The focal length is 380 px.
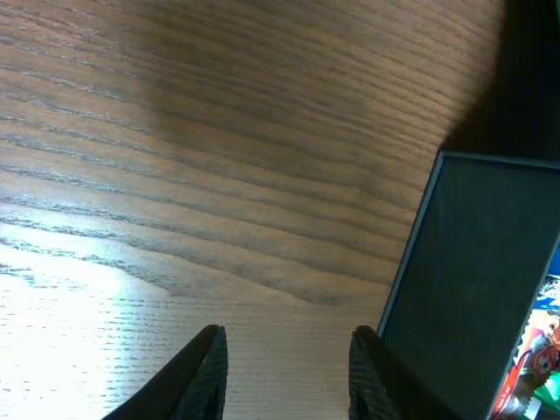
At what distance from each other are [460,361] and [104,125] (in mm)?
199

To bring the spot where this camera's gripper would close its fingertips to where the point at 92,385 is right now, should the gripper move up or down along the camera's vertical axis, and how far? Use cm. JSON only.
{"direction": "down", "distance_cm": 5.3}

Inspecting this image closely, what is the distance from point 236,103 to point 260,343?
13.1 centimetres

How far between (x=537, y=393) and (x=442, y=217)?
12.0 cm

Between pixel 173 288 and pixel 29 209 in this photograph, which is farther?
pixel 173 288

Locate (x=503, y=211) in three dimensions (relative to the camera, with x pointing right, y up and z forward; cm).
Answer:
(10.8, -0.1, 18.0)

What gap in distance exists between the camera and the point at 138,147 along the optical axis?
0.169m

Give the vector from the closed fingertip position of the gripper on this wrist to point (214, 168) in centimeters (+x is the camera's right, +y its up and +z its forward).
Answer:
(-3.2, 5.4, 8.7)

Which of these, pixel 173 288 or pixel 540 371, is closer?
pixel 173 288

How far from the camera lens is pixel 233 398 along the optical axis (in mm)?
216

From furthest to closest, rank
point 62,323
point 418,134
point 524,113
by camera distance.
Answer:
1. point 524,113
2. point 418,134
3. point 62,323

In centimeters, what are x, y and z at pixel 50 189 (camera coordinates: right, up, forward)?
(-9.7, 0.9, 16.1)

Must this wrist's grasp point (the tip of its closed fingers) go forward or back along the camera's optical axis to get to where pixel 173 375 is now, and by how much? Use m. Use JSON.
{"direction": "back", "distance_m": 0.028}

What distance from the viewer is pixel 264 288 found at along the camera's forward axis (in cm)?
20.6

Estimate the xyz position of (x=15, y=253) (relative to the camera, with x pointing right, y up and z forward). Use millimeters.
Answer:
(-113, -19, 163)

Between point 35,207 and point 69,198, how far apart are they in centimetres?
1.3

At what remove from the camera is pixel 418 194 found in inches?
8.88

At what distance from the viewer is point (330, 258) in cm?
21.6

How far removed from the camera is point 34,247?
6.48 inches

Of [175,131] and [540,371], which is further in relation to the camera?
[540,371]

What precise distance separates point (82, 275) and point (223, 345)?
0.107 m

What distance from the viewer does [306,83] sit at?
0.614 feet

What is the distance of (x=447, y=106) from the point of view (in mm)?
218

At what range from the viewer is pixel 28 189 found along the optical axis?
0.159 meters

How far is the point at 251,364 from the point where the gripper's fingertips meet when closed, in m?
0.132

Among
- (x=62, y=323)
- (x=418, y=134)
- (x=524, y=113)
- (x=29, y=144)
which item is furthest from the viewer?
(x=524, y=113)

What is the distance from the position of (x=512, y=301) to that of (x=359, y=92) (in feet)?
0.407
